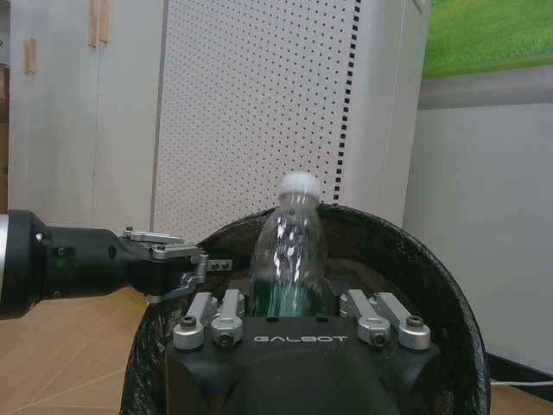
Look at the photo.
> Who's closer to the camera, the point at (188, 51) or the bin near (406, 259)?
the bin near (406, 259)
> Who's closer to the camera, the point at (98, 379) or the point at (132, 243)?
the point at (132, 243)
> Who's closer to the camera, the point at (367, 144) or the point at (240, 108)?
the point at (367, 144)
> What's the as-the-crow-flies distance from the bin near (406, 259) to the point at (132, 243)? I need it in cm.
20.7 cm
